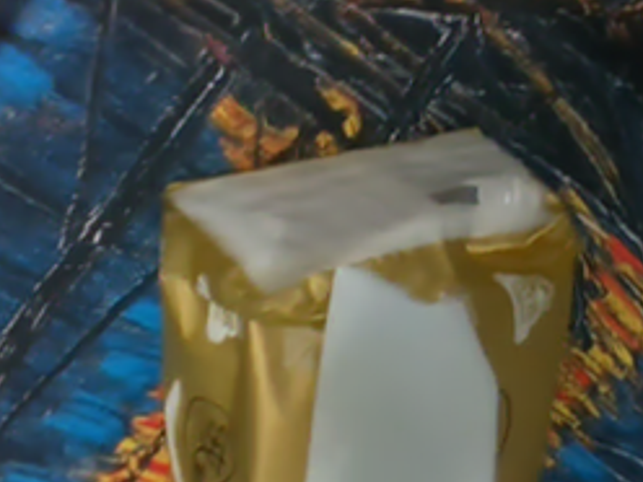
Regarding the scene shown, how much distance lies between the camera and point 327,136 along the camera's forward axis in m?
0.292

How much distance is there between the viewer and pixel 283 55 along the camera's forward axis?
0.276 m

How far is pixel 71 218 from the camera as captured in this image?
0.270 metres

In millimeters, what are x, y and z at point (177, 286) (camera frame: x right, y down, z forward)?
(-32, 10, 271)

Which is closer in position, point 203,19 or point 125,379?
point 203,19

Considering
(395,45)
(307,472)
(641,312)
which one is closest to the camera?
(307,472)

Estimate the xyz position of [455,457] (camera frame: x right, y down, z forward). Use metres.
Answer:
(0.029, 0.048, 0.257)

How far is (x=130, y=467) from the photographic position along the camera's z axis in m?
0.310

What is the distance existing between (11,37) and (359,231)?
81 mm

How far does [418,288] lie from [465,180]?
0.041 meters

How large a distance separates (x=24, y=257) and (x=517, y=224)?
0.112 metres

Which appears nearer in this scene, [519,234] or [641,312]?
[519,234]

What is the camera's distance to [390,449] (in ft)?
0.835

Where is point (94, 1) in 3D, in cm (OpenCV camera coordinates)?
(-4.6, -4.9, 24.9)

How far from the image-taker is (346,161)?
289mm

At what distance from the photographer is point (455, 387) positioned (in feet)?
0.819

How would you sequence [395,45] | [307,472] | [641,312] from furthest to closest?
[641,312] > [395,45] > [307,472]

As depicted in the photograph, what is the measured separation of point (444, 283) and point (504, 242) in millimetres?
24

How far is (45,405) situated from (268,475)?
60 millimetres

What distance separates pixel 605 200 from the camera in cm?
35.1

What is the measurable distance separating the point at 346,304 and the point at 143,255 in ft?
0.217

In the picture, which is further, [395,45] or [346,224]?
[395,45]

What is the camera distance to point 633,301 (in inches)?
14.75
